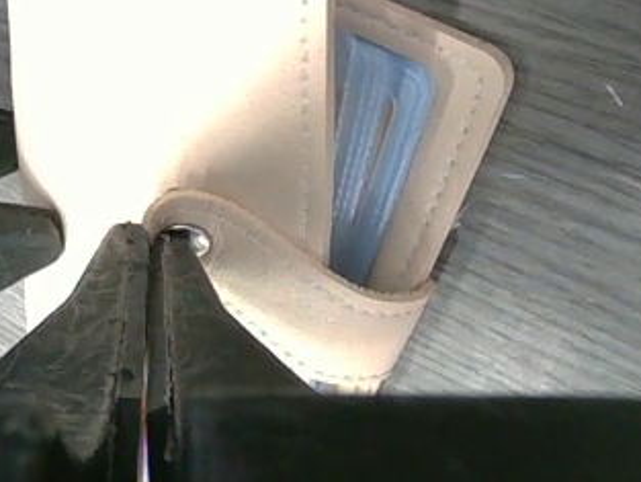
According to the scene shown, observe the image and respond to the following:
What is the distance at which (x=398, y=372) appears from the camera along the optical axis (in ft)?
0.560

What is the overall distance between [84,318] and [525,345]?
82 millimetres

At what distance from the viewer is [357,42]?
134 millimetres

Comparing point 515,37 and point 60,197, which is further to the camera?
point 60,197

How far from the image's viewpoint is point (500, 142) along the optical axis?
13.8cm

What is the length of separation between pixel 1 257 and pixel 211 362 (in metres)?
0.090

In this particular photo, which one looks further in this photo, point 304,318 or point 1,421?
point 304,318

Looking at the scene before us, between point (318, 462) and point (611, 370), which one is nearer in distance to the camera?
point (318, 462)

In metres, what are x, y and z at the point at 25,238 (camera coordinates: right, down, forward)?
(-0.057, 0.000, 0.164)

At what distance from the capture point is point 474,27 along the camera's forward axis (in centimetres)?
13.0

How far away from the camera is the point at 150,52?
0.451ft

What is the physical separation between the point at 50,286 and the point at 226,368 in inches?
4.12

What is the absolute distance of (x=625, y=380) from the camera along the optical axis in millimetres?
149

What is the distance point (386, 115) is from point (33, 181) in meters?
0.072

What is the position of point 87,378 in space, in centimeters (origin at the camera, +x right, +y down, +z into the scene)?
(-2.2, 1.3, 8.3)

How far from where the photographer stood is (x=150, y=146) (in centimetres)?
14.8

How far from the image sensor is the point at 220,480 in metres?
0.034

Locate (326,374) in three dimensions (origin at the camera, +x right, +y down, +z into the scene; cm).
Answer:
(0.0, 2.2, 15.5)

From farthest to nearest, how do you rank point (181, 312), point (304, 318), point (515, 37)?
point (304, 318), point (515, 37), point (181, 312)

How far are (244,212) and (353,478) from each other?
11.0cm

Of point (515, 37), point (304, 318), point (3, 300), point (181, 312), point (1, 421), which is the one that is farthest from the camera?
point (3, 300)

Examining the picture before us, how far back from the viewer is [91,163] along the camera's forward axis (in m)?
0.157

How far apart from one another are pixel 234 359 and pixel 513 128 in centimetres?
6.5
